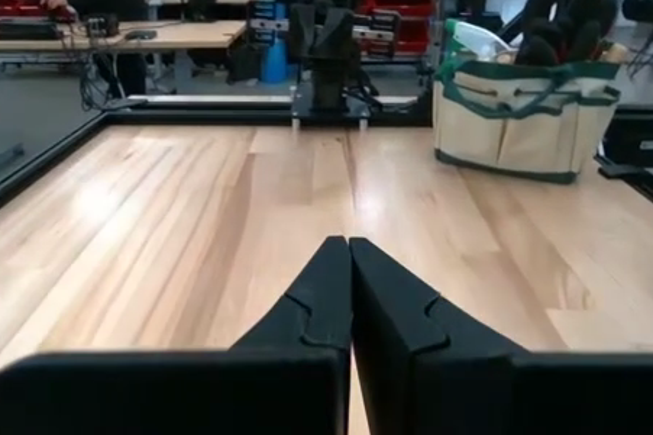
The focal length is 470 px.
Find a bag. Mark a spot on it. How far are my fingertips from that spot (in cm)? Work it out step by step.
Where the fingertips would meet: pixel (349, 263), depth ≈ 11.0 cm
Bag: pixel (523, 116), depth ≈ 52.1 cm
Forward = object depth − fingertip depth = 52.1 − 11.0 = 41.1 cm
Right of the fingertips ≈ 23.2 cm
Down from the fingertips ≈ -9.1 cm
Distance = √(forward² + right² + down²) = √(41.1² + 23.2² + (-9.1)²) = 48.1 cm
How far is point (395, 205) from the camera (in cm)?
51.5
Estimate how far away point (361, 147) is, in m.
0.677
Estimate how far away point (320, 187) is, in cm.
55.3
